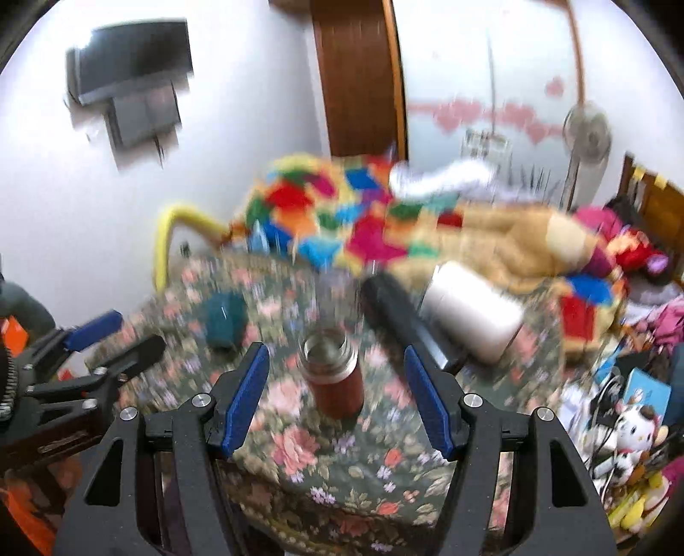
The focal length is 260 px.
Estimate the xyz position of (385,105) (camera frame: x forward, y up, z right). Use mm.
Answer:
(2206, 1804, 531)

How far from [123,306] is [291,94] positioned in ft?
7.48

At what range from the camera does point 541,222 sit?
514 mm

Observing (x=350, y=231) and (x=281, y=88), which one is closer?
(x=350, y=231)

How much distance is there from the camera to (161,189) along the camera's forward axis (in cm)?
116.5

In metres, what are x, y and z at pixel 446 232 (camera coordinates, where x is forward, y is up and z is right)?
(0.713, 0.150, 0.330)

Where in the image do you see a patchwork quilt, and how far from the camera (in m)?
[342, 214], 0.909 m

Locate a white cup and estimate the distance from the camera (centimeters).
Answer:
[470, 310], 29.7 centimeters

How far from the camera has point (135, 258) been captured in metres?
1.09

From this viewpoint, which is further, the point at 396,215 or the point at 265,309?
the point at 396,215

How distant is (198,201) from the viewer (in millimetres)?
1436

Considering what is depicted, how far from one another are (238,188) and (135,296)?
3.466 ft

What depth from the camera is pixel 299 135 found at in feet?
7.67

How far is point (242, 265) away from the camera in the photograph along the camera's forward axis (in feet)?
2.50

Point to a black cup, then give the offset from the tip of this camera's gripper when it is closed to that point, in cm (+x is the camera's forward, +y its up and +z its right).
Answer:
(405, 321), offset (19.3, -1.1, 9.0)

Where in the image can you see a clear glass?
(338, 295)

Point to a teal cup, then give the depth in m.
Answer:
(225, 319), 0.379 m

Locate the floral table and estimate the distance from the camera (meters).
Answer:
(342, 471), 0.242 meters

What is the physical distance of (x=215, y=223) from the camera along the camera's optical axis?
1571 millimetres

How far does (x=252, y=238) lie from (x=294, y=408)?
619 mm

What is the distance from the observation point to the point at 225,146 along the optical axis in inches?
60.40

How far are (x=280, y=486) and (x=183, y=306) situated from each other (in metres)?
0.45

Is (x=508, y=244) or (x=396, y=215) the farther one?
(x=396, y=215)
